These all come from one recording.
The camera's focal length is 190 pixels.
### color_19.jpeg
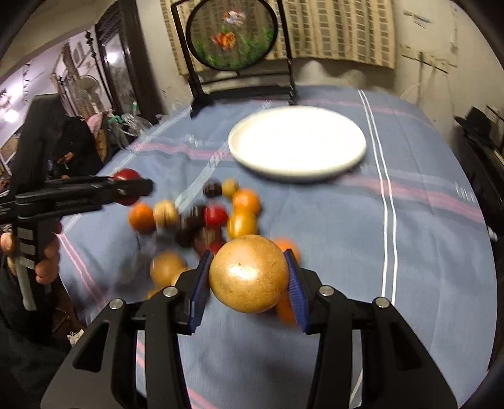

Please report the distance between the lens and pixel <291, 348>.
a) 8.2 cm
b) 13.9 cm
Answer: b
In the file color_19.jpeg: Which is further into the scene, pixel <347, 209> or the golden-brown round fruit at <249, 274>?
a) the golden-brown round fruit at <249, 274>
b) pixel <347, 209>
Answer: b
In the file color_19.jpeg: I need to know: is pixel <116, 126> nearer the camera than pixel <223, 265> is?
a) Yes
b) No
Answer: b
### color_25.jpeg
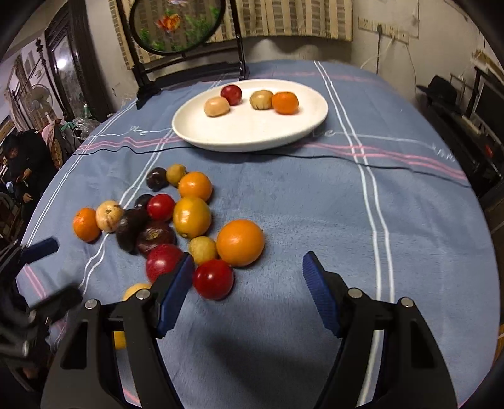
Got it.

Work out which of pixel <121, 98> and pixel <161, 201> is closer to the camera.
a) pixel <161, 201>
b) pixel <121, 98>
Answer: a
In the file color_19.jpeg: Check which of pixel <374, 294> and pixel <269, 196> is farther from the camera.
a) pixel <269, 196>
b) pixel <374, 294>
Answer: a
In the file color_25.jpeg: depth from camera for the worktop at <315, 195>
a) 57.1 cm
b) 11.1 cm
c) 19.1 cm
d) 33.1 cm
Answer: c
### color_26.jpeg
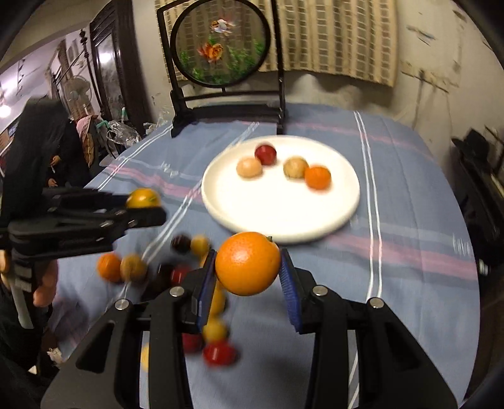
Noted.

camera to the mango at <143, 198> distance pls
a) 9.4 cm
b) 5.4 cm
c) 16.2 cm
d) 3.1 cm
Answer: c
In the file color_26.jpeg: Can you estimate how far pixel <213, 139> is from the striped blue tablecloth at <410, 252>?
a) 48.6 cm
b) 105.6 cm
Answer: a
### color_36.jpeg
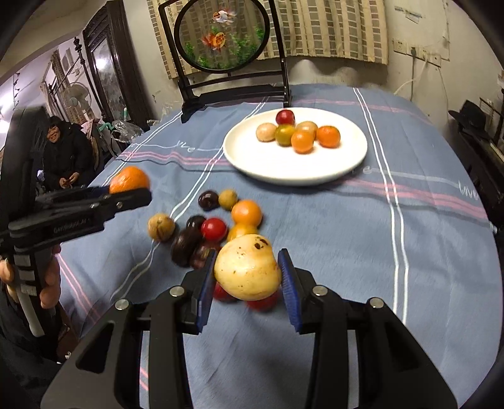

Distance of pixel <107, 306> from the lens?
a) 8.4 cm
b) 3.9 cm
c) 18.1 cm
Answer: c
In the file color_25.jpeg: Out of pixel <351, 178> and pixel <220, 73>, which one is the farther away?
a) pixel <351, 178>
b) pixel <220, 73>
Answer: b
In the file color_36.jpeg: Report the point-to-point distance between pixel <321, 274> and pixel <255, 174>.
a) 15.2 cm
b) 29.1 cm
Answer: a
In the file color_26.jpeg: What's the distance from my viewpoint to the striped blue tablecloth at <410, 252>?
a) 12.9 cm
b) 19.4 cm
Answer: b
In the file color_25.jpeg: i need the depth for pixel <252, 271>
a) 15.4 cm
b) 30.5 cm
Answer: a
